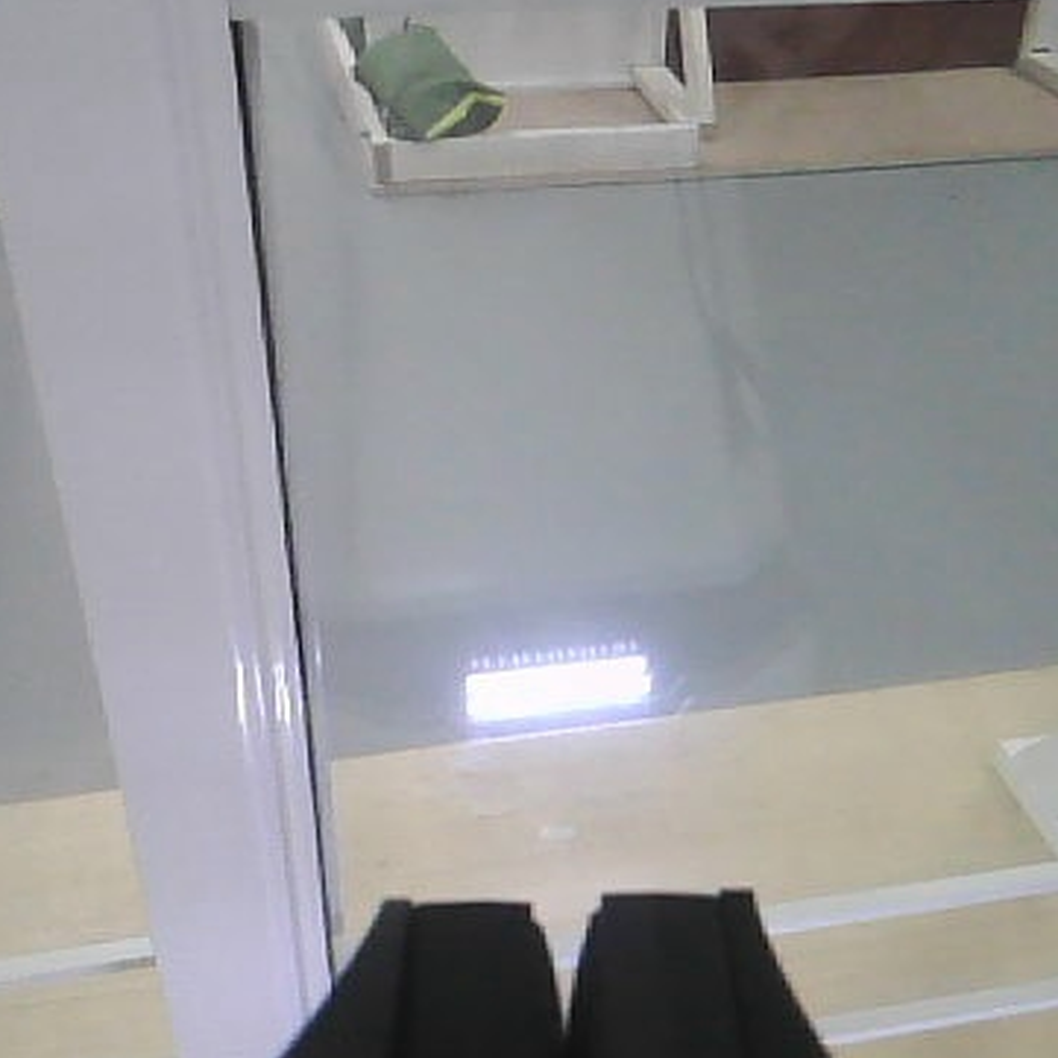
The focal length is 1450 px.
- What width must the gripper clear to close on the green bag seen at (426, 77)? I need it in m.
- About 0.044 meters.
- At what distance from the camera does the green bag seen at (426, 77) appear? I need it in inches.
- About 19.1 inches.
